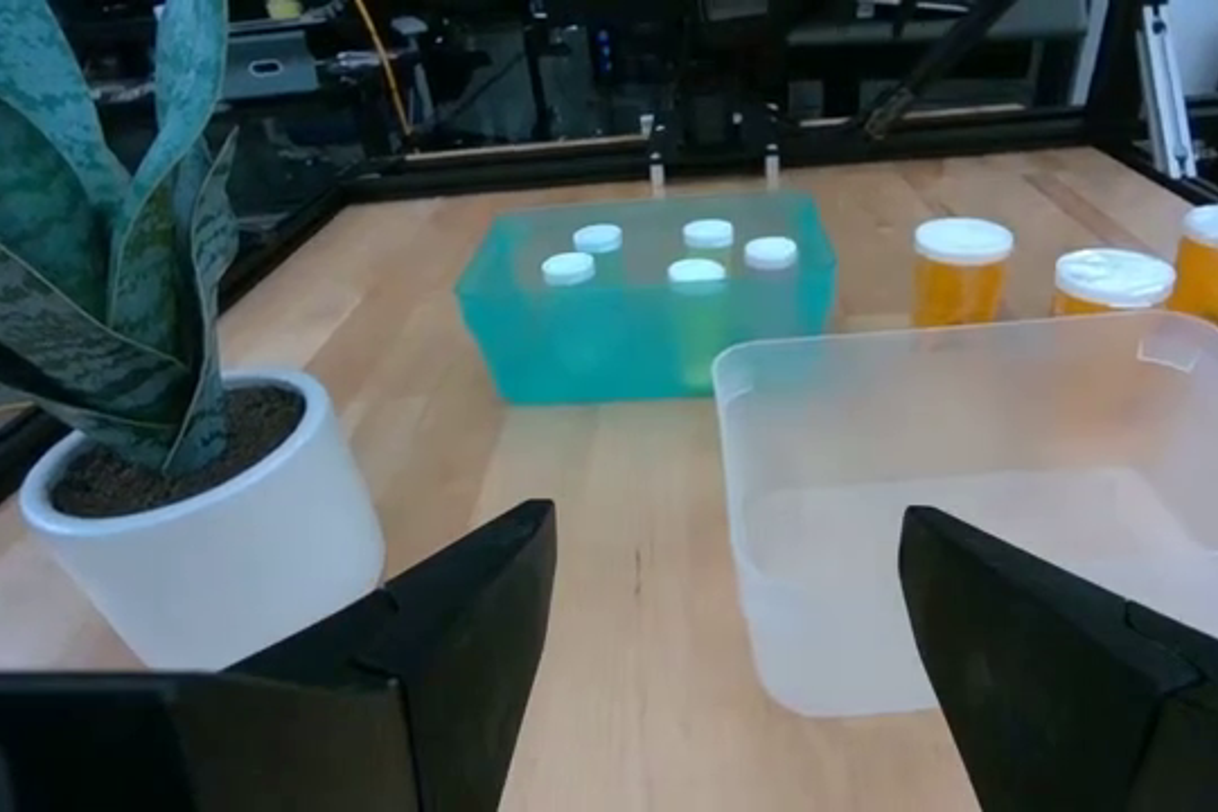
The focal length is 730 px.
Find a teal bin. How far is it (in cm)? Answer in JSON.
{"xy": [596, 330], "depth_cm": 36.5}
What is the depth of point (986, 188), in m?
0.630
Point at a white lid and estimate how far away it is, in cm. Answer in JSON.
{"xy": [961, 240], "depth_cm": 36.3}
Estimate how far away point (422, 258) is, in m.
0.603
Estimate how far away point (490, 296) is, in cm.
35.7
